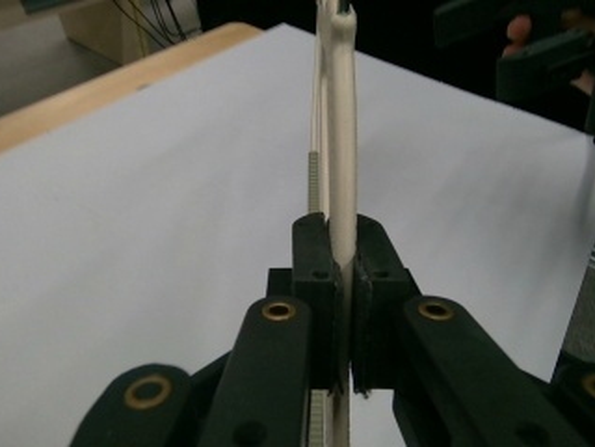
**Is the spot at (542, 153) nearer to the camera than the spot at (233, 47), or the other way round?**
the spot at (542, 153)

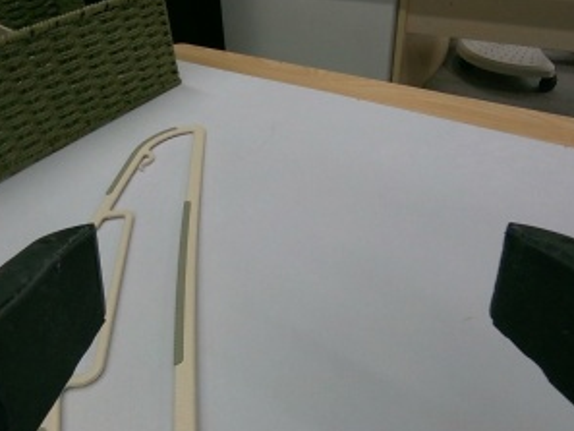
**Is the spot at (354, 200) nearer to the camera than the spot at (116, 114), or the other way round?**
the spot at (354, 200)

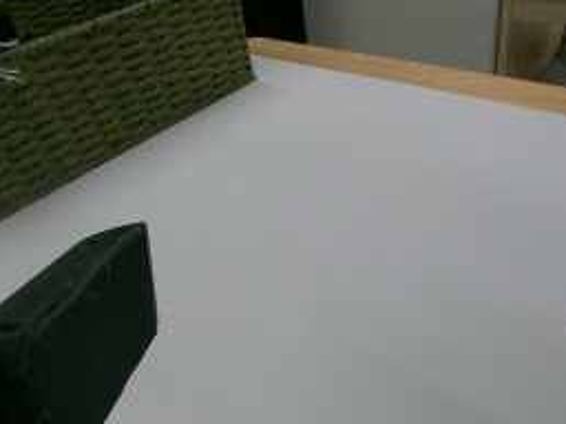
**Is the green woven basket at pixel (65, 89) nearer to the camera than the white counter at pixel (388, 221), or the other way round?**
the white counter

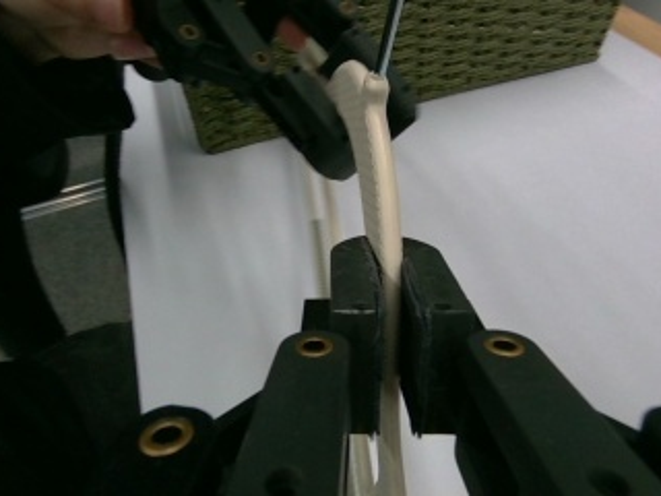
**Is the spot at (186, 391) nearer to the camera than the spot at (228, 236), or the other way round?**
the spot at (186, 391)

